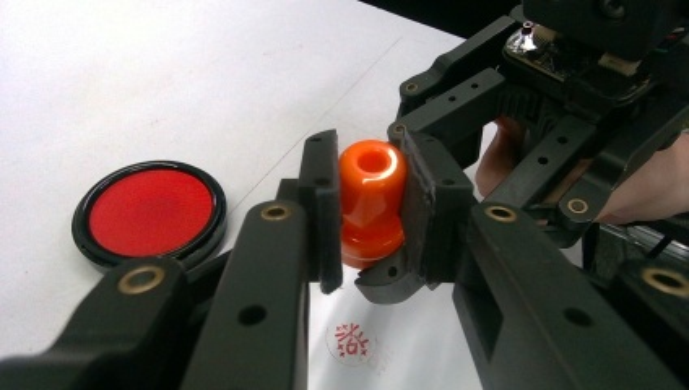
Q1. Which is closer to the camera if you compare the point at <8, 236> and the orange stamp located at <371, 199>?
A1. The orange stamp located at <371, 199>

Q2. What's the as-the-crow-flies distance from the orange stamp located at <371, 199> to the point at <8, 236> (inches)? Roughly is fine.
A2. 7 inches

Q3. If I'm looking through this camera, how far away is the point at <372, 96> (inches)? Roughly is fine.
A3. 12 inches

